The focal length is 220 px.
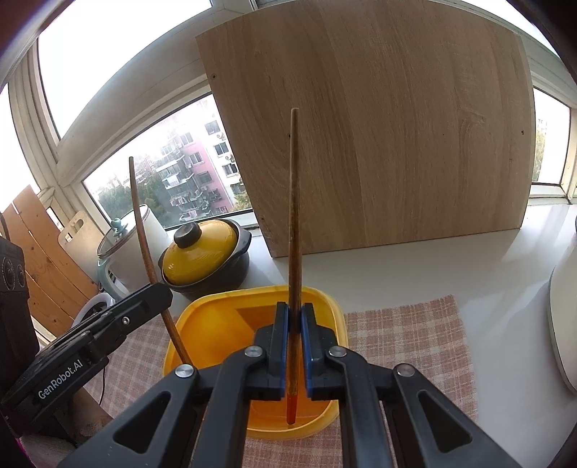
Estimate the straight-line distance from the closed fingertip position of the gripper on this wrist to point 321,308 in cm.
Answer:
4.4

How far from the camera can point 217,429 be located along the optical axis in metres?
0.043

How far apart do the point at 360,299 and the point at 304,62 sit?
13.28 inches

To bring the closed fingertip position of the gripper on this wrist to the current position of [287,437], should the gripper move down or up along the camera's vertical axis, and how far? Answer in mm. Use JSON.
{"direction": "down", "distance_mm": 77}

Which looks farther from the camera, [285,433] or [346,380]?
[285,433]

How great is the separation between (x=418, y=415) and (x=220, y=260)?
12.75 inches

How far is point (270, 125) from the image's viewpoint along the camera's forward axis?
0.269 m

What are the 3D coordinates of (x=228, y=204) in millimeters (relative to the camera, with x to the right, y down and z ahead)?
(-149, -109, 516)

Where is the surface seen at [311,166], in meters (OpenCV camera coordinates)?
(0.029, -0.118, 0.300)

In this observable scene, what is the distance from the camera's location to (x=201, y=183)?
0.479m

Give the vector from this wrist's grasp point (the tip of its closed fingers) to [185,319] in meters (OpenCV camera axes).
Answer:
(-0.098, 0.028, 0.053)

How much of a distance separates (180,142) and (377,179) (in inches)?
16.00

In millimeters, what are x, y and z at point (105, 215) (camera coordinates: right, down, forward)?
(-633, -118, 558)

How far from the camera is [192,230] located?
0.332 metres

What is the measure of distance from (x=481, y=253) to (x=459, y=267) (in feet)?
0.218

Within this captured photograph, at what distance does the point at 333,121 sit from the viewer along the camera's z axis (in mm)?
254

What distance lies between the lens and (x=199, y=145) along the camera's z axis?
411mm

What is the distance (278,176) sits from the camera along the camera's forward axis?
1.037 feet

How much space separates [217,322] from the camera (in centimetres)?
20.4

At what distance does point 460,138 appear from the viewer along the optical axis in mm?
224

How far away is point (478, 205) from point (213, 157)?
0.533 metres

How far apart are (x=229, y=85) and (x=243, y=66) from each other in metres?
0.033

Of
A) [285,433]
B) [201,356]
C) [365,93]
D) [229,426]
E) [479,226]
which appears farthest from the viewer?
[479,226]

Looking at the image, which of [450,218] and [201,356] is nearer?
[201,356]

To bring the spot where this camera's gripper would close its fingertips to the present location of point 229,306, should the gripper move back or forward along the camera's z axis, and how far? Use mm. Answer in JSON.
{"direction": "forward", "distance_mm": 70}

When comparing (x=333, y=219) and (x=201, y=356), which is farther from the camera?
(x=333, y=219)

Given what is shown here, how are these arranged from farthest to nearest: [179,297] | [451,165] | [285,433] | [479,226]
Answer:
[179,297], [479,226], [451,165], [285,433]
